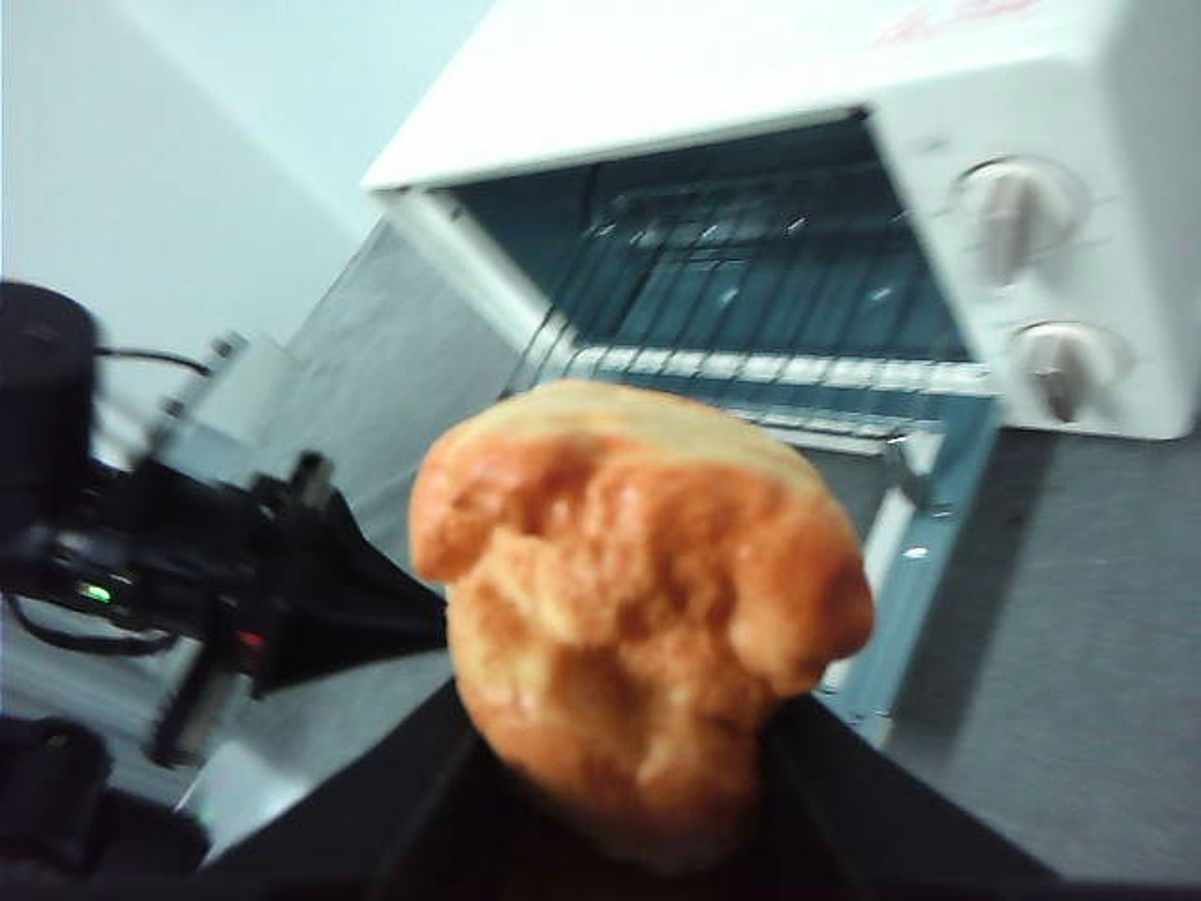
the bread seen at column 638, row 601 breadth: 4 centimetres
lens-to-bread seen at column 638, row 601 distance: 8 centimetres
